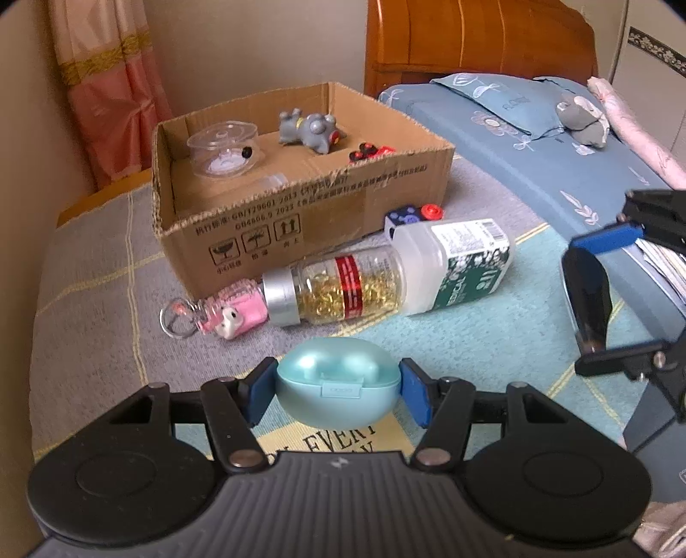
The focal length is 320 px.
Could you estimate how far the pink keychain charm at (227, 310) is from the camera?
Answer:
20.2 centimetres.
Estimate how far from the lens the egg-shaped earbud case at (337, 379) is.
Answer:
12.8 centimetres.
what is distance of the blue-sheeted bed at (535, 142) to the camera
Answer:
70.5 centimetres.
